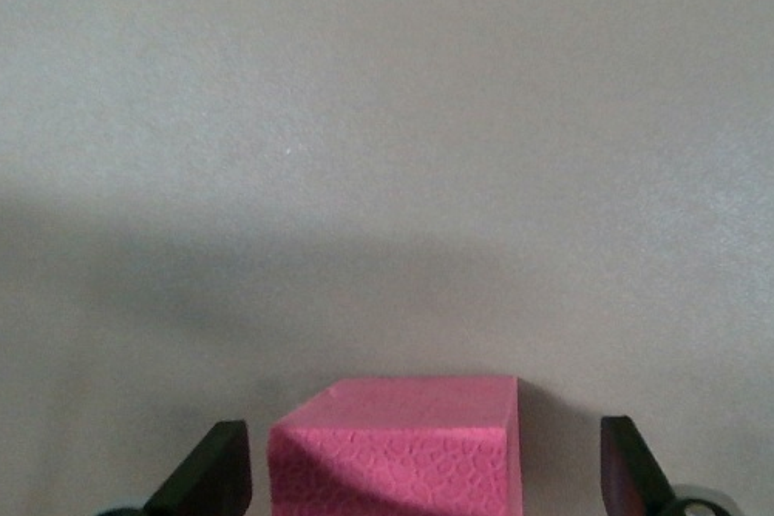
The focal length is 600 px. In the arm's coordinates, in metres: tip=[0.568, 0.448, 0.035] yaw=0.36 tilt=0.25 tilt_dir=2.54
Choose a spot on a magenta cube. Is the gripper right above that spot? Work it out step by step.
Magenta cube: at (397, 478)
Where the gripper would land: (426, 425)
Offset right in the image ≈ -0.002 m
Offset up in the image ≈ -0.006 m
Image right, in the arm's axes = (cos(yaw), sin(yaw)) = (cos(0.36), sin(0.36)) = (0.936, 0.352)
Image up, in the arm's axes = (-sin(yaw), cos(yaw)) = (-0.352, 0.936)
Move = offset right × image right + offset up × image up = -0.002 × (0.936, 0.352) + (-0.006) × (-0.352, 0.936) = (0.000, -0.006) m
Target = tip + move = (0.568, 0.448) + (0.000, -0.006) = (0.568, 0.442) m
Length of the move = √(0.000² + (-0.006)²) = 0.006 m
Lined up (within 0.02 m)? 0.006 < 0.02, so yes
